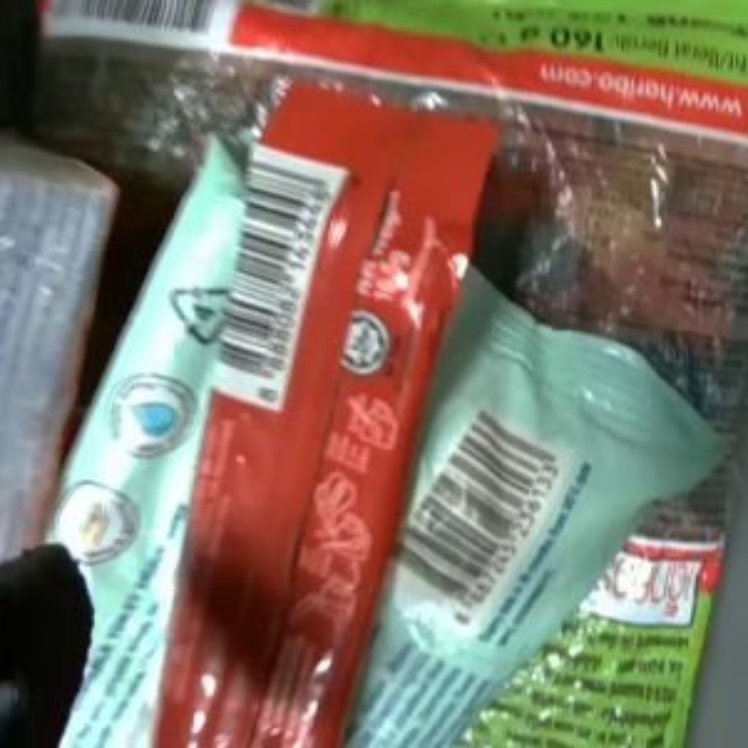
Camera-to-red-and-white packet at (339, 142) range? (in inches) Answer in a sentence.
The red-and-white packet at (339, 142) sits about 4 inches away.
